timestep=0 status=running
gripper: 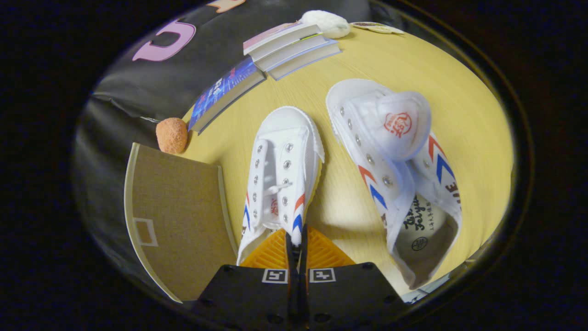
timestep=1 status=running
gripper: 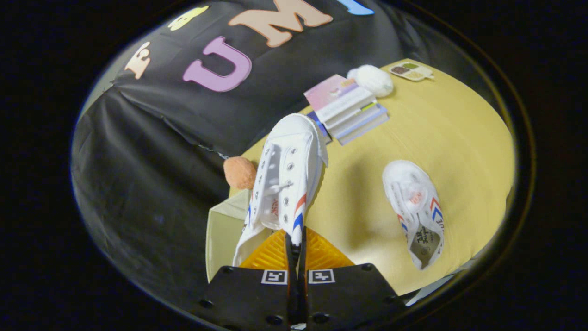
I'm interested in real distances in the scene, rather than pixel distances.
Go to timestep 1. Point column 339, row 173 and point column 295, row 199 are 0.27 meters apart.
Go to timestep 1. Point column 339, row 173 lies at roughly 0.37 meters from the camera.
